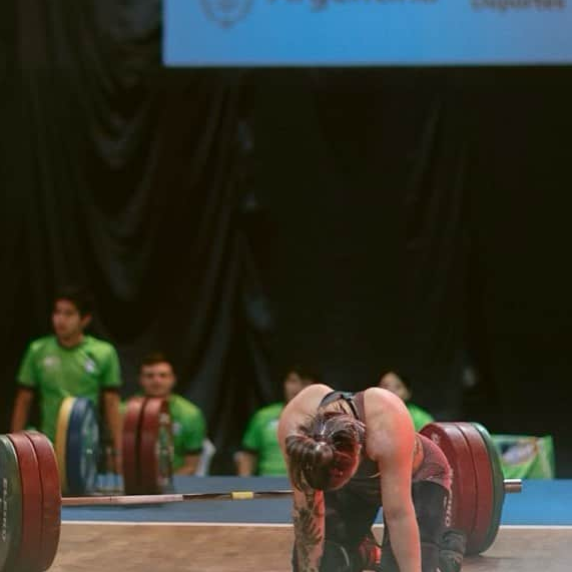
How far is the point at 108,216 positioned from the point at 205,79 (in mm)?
958

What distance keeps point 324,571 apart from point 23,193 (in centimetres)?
887

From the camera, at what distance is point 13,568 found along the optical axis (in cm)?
1169

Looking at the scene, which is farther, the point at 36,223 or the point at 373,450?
the point at 36,223

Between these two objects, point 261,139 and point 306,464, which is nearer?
point 306,464

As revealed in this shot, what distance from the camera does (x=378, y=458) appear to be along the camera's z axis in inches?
397

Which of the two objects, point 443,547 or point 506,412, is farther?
point 506,412

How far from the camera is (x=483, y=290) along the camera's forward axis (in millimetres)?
18756

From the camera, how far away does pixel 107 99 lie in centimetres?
1921

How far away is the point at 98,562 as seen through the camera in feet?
40.7

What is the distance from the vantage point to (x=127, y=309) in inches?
760

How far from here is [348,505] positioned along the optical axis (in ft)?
36.0

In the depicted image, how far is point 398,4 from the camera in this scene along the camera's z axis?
58.7ft

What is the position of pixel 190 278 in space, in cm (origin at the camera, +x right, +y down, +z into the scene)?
(-54, -4, 1920)

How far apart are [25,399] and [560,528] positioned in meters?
4.08

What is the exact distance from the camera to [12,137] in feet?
63.6

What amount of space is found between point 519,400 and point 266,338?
57.3 inches

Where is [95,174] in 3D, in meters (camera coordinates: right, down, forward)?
(-1.08, -0.63, 19.28)

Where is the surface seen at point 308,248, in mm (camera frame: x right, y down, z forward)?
(123, -208, 19079)

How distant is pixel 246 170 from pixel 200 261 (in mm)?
578

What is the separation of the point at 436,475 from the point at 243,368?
802 cm
